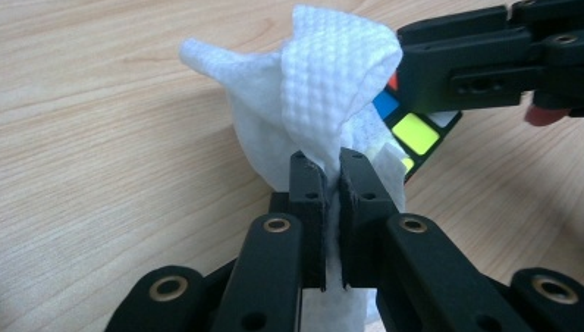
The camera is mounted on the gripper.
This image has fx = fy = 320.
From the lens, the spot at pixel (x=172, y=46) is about 190 millimetres away.
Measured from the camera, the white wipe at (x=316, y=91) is 88 millimetres away.
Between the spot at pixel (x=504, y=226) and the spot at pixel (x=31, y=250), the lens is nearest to the spot at pixel (x=31, y=250).
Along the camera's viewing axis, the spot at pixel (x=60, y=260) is 124 millimetres out.
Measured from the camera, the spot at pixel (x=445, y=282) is 52 millimetres away.
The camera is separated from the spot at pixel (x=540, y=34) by 121 millimetres.
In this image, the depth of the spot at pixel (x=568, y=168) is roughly 206 millimetres.
